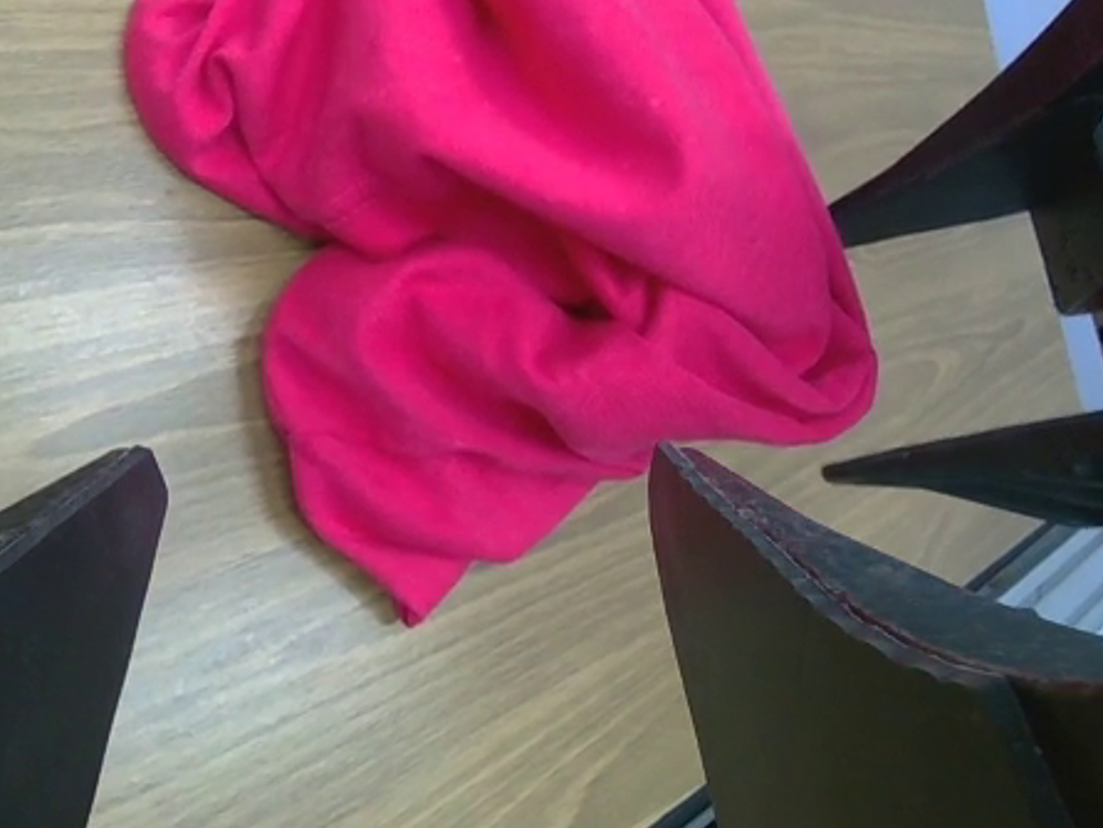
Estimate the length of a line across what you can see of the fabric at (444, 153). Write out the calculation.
Physical span ≈ 15.2 cm
Edge pixels: (278, 223), (743, 28)
Span in the image = √((743 − 278)² + (223 − 28)²) = 504 px
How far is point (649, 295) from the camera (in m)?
0.257
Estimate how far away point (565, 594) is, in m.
0.335
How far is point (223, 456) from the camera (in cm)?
26.4
